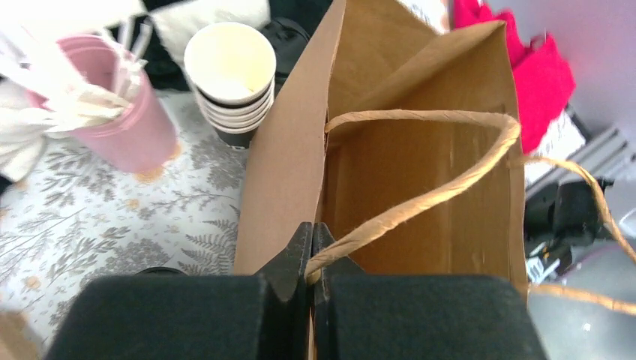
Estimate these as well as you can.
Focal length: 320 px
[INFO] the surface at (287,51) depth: 414mm
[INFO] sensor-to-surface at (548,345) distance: 517mm
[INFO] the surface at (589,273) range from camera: 561mm
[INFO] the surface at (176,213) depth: 452mm
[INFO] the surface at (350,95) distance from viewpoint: 244mm
